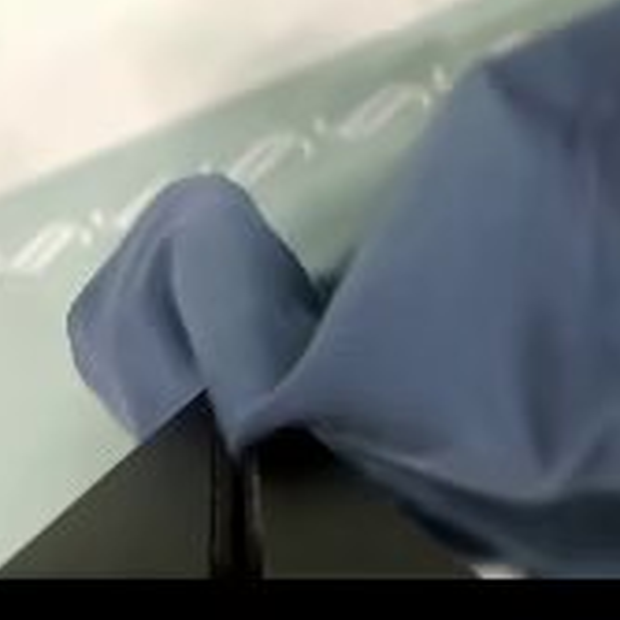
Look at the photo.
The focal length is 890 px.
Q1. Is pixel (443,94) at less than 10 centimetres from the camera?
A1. No.

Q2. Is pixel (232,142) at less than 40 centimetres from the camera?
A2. Yes.

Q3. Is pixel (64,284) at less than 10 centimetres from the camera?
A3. No.

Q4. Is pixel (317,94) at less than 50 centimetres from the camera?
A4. Yes.

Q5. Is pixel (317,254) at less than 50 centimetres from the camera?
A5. Yes.

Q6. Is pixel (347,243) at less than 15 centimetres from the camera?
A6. No.

